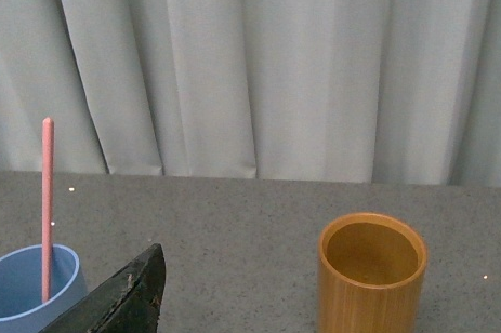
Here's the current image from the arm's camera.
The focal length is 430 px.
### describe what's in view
A blue cup with a pink stick in it and an empty orange-brown cup sit on a speckled grey surface in front of a pale grey curtain, with a dark gripper finger at the bottom edge.

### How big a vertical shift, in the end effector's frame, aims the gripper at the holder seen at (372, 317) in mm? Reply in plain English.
I'd say 187 mm down.

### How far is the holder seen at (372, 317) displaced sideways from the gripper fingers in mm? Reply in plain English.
46 mm to the right, approximately.

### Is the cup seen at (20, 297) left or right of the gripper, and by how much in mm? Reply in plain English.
Roughly 240 mm to the left.

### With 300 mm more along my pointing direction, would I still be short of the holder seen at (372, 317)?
no

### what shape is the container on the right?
roughly cylindrical, open at the top

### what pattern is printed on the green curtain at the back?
The curtain is plain light grey, not green, and has no printed pattern.

